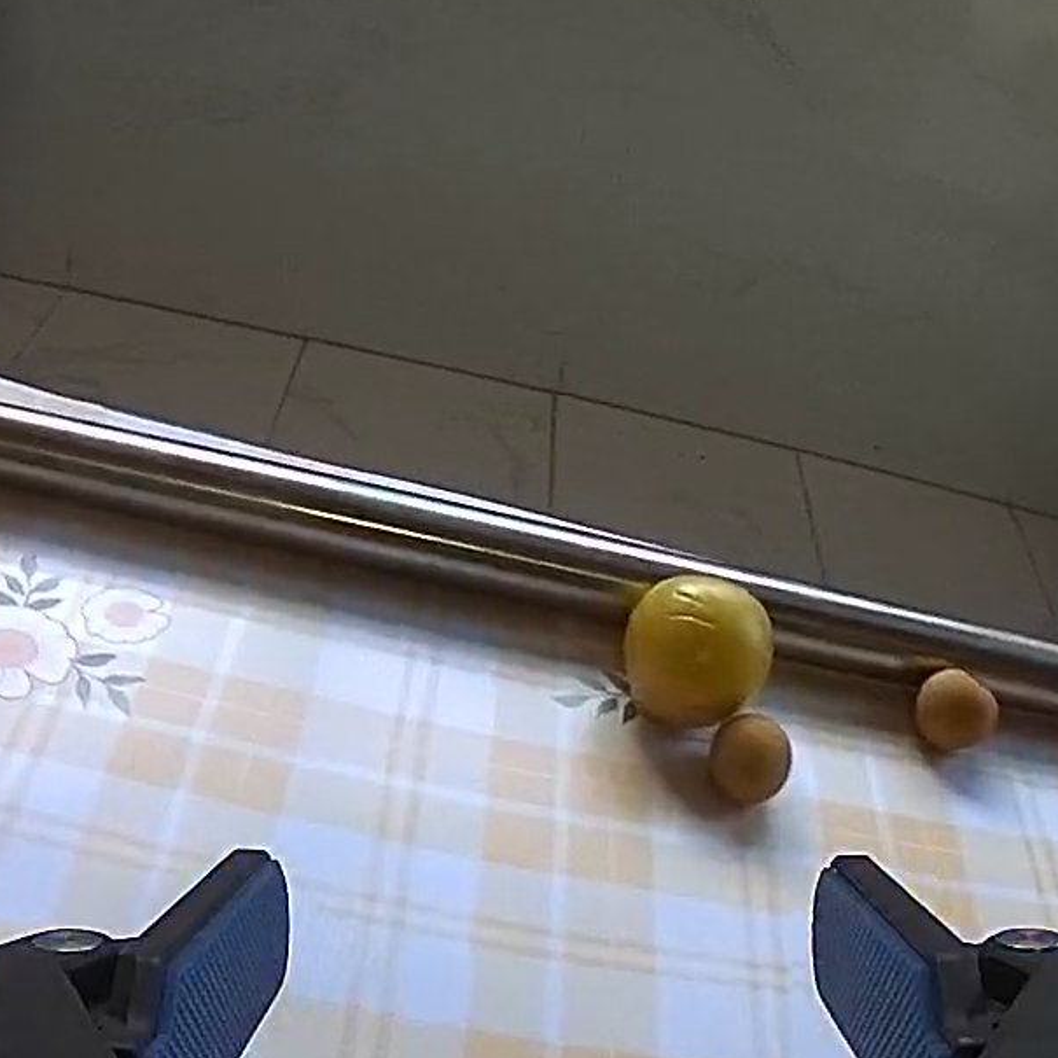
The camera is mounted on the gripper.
1. What gripper opening do I need for the yellow-green fruit seen at (700,639) (mm)? A rough figure will do. Write numbers in words.
Forty-four millimetres.
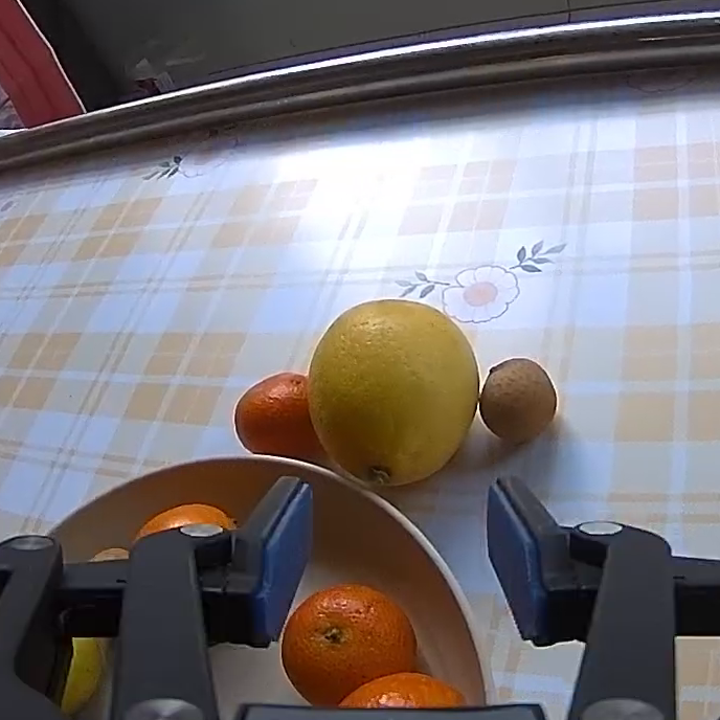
2. What gripper opening do I need for the large lemon seen at (394,369) (mm)? A rough figure will do. Write numbers in words.
Fifty-three millimetres.
